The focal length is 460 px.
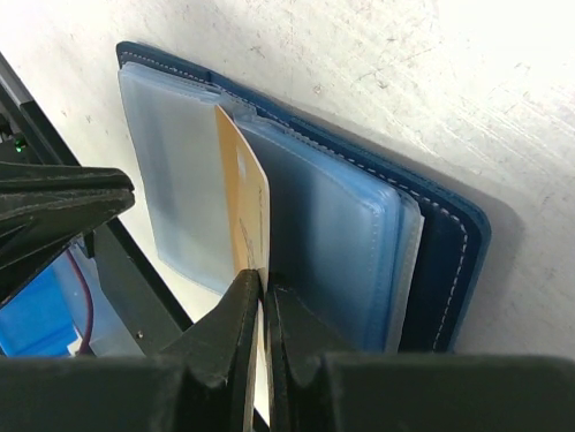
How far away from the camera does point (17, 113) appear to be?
40.4 cm

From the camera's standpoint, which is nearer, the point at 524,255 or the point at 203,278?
the point at 524,255

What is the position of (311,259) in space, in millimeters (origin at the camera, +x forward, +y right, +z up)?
(128, 7, -12)

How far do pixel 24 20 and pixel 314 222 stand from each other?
0.27 m

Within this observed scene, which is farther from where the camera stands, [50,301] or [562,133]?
[50,301]

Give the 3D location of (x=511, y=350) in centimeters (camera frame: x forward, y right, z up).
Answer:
(10.2, 5.0, -3.0)

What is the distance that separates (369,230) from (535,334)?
0.04 metres

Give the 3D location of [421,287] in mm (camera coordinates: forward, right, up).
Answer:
(108, 32, -17)

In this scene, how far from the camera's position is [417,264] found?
0.347 ft

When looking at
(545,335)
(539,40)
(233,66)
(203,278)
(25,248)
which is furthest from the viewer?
(203,278)

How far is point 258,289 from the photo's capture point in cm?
13.0

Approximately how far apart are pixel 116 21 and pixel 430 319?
16.6 cm

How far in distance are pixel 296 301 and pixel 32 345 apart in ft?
2.64

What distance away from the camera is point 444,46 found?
86mm

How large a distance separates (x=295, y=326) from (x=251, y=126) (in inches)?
2.48

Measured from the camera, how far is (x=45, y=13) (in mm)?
247

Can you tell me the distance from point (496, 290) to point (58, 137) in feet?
1.23

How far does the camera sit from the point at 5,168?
0.502 ft

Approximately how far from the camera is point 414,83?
94 millimetres

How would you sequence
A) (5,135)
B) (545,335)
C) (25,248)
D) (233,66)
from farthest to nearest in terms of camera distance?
(5,135) → (25,248) → (233,66) → (545,335)

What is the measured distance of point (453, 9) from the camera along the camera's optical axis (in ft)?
0.27

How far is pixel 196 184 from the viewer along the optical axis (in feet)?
0.58

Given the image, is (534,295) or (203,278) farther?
(203,278)
